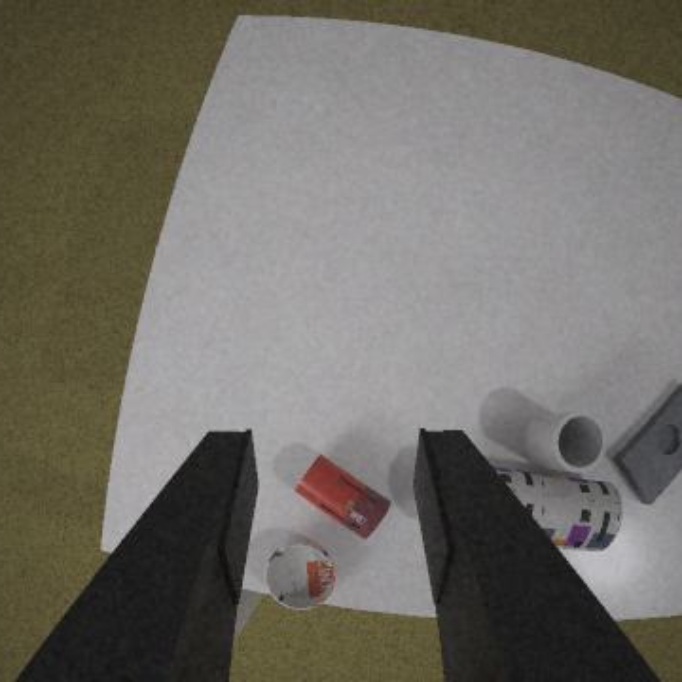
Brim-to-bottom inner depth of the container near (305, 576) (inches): 0.7
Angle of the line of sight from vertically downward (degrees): 11
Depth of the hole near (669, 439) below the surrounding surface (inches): 0.3
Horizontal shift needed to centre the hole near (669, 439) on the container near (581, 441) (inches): 4.3
